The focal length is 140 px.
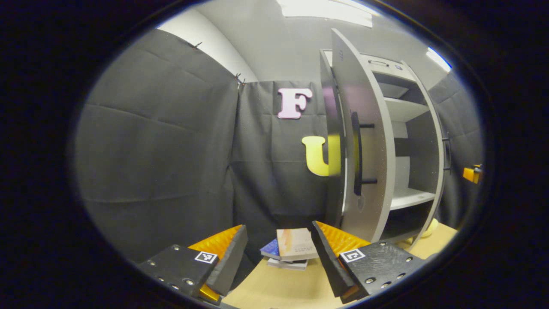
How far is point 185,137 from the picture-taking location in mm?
591

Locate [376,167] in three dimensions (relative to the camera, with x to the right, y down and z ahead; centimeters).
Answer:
(16.7, 2.0, 17.8)

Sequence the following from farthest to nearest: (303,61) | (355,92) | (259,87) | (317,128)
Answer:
1. (303,61)
2. (259,87)
3. (317,128)
4. (355,92)

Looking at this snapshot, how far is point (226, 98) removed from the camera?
3.048ft

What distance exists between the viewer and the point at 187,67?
53.7cm

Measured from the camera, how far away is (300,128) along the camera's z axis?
0.93m

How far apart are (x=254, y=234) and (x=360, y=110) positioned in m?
1.04

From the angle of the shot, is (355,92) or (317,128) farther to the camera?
(317,128)

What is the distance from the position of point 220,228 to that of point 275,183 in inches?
19.82

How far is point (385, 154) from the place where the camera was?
0.15 m

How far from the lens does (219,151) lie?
83.4 centimetres

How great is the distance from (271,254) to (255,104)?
113.3 centimetres

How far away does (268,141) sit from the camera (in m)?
0.93

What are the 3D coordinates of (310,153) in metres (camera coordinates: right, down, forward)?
(0.236, -0.022, 0.865)

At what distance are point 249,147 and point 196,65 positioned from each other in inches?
31.34

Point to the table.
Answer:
[279,287]

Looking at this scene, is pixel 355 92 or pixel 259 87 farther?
pixel 259 87

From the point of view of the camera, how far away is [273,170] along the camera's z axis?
2.919 ft
